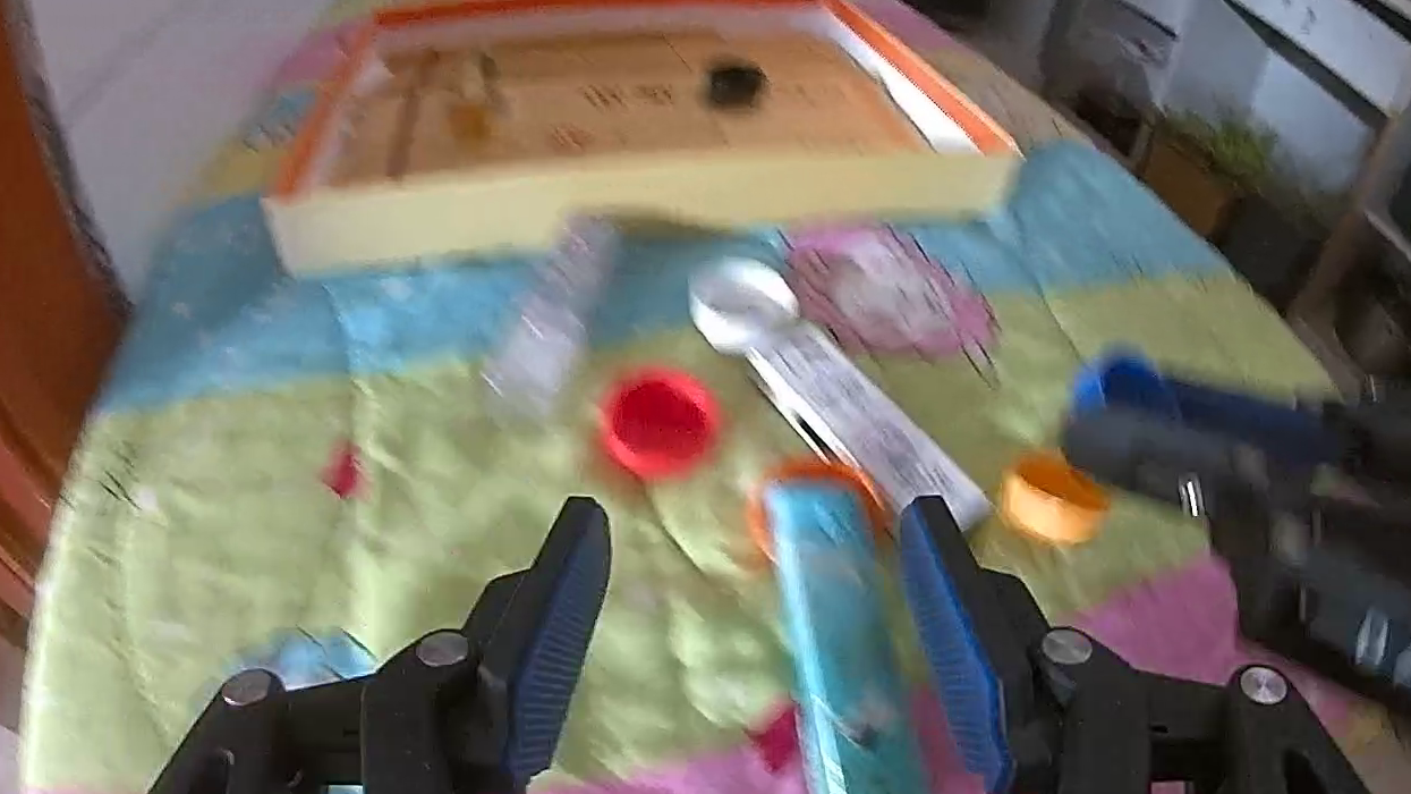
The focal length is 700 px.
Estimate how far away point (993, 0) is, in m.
2.272
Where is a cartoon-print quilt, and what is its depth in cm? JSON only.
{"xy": [297, 483], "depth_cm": 15.7}
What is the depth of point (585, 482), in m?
0.175
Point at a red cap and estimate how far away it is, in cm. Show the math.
Location: (662, 422)
Opposite edges: (600, 424), (720, 424)
Size in the image = 720 - 600 = 120 px
True size ≈ 3.2 cm
Depth = focal length * true size / size in the image = 700 * 3.2 / 120 = 18.7 cm
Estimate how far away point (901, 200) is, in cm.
27.8
